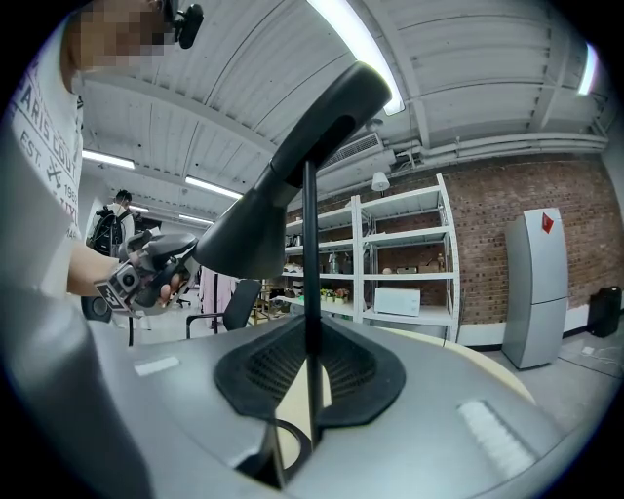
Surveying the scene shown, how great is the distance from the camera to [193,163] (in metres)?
2.050

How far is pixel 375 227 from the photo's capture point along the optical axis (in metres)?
2.127

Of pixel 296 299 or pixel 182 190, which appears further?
pixel 182 190

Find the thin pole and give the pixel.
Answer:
(309,291)

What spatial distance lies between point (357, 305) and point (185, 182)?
13.281ft

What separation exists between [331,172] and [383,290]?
183.7cm

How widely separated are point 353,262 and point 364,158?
144.8cm

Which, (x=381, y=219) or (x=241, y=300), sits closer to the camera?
(x=241, y=300)

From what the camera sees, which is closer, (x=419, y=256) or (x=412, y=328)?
(x=412, y=328)

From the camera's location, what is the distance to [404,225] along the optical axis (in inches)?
74.61

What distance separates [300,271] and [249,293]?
4.873ft

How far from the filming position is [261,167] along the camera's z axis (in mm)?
2407

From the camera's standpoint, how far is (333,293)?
6.844 ft

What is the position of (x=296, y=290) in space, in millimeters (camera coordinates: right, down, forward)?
(-313, 782, 2512)

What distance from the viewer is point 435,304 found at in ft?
4.841

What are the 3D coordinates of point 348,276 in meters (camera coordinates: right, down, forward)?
(0.387, 0.342, 1.641)

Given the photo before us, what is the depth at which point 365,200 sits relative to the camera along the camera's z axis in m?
2.395

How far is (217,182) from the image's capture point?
108.28 inches
